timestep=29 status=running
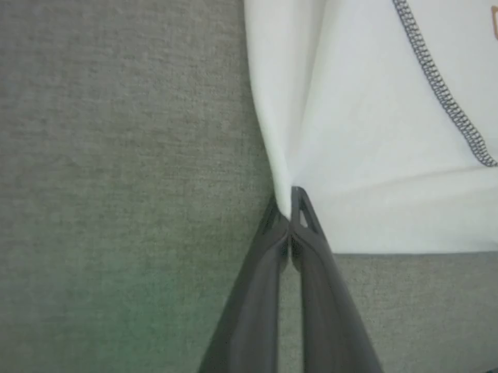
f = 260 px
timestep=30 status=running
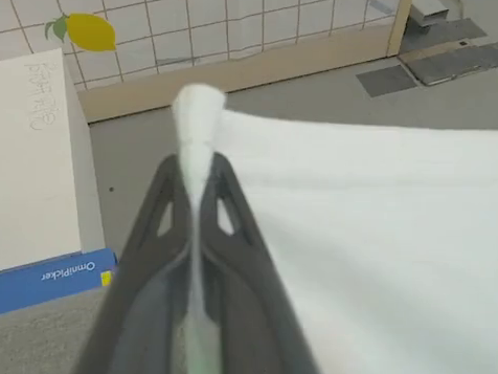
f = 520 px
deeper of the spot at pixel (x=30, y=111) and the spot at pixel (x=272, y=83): The spot at pixel (x=272, y=83).
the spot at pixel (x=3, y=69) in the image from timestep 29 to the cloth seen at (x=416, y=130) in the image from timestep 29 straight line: 7 in.
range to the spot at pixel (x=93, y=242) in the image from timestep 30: 20 in.
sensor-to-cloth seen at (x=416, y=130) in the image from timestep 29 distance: 5 in.
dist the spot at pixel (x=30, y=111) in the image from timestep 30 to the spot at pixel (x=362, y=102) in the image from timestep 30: 18 in.
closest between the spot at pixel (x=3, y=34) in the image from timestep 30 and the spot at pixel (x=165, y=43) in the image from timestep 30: The spot at pixel (x=3, y=34) in the image from timestep 30.
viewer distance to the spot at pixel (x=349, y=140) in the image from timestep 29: 5 in.
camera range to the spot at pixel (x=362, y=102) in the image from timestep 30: 30 in.
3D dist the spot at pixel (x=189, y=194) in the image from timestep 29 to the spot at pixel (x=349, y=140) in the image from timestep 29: 3 in.
